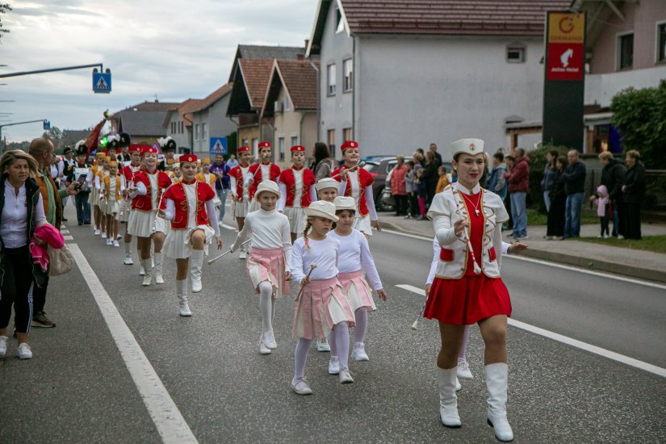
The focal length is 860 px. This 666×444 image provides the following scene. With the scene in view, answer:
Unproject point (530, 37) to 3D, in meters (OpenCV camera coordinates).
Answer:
(9.26, -8.64, 40.06)

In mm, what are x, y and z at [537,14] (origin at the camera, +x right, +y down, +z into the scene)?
(9604, -9737, 40219)

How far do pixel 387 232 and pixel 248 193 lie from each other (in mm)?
6246

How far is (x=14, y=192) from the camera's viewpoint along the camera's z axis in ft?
23.8

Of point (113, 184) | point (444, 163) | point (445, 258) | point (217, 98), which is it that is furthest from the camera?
point (217, 98)

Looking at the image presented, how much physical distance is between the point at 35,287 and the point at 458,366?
14.3 feet

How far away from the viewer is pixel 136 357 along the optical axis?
23.6ft

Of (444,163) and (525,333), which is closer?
(525,333)

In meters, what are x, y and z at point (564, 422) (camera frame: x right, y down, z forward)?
(1.45, 1.25, 5.34)

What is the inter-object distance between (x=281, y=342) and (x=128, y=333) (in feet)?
5.09

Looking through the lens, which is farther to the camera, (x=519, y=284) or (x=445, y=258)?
(x=519, y=284)

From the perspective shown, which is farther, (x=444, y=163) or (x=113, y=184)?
(x=444, y=163)

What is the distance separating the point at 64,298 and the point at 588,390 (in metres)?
6.76

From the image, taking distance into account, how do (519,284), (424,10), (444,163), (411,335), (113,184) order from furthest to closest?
(424,10) → (444,163) → (113,184) → (519,284) → (411,335)

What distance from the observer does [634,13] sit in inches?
1229

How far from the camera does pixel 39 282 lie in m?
7.31

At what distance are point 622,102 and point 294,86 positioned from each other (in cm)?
2914

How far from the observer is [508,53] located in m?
40.3

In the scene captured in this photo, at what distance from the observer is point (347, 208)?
678 cm

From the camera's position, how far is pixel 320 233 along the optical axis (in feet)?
21.2

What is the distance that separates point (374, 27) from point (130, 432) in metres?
35.2

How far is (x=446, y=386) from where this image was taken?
529cm

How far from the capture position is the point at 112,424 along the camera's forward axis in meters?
5.34
